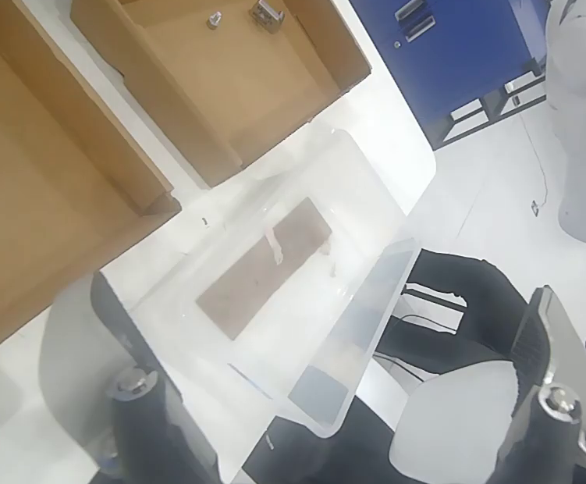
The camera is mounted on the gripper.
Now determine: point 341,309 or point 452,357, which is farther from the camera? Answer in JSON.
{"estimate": "point 452,357"}
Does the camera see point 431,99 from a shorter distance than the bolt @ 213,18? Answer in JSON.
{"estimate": false}
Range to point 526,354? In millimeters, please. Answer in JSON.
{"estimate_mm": 98}
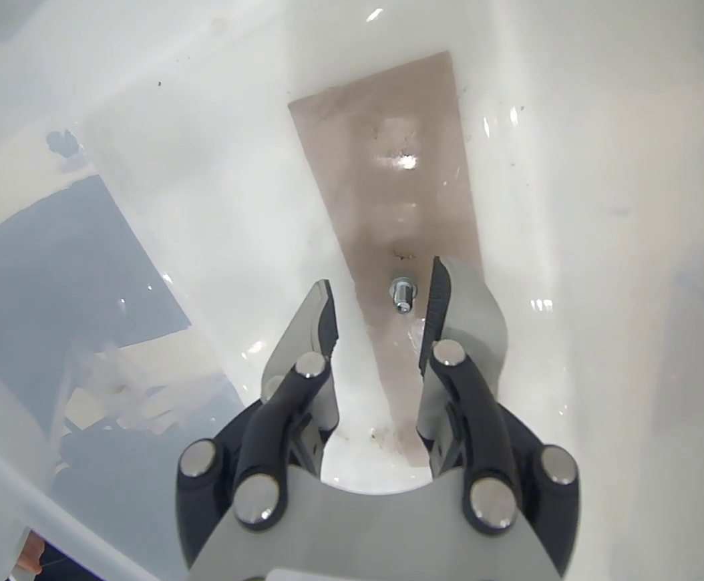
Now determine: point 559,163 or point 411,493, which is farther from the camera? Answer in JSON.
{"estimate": "point 559,163"}
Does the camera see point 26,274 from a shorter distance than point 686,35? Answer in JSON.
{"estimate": false}
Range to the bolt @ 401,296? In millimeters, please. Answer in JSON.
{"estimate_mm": 141}
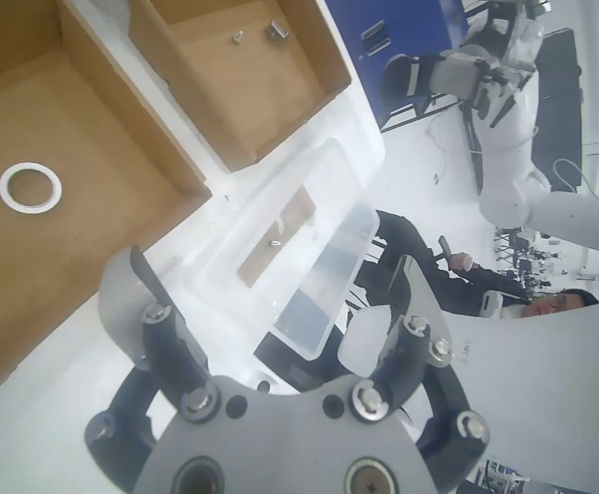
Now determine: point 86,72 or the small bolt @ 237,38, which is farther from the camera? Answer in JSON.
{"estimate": "small bolt @ 237,38"}
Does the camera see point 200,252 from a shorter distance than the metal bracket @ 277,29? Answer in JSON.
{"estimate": true}
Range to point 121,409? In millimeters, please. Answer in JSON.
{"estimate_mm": 67}
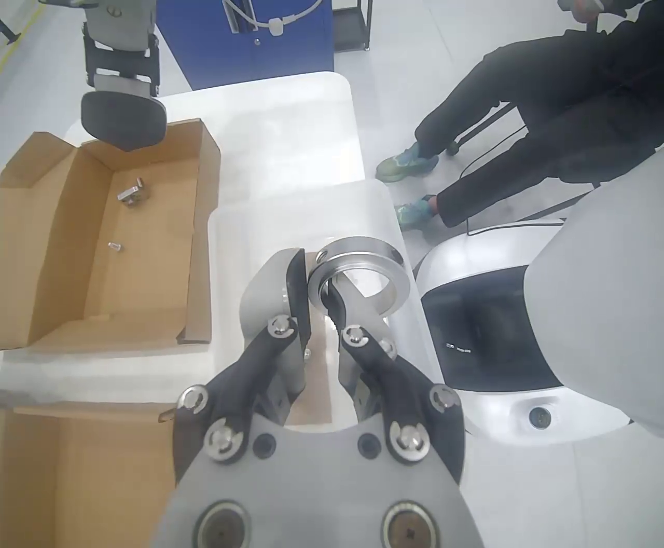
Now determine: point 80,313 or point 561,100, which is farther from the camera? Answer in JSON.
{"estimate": "point 561,100"}
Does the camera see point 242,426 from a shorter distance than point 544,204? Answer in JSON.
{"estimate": true}
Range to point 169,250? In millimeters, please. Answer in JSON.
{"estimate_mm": 371}
